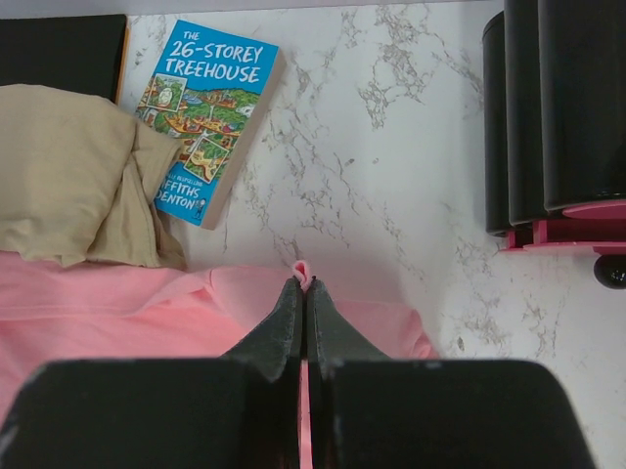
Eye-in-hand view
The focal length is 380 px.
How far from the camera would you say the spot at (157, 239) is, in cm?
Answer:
38 cm
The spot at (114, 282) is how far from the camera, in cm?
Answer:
39 cm
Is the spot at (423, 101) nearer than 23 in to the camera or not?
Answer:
yes
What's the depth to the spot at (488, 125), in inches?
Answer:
13 in
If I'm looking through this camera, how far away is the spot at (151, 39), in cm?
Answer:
44 cm
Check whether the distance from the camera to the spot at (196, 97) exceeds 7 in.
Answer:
yes
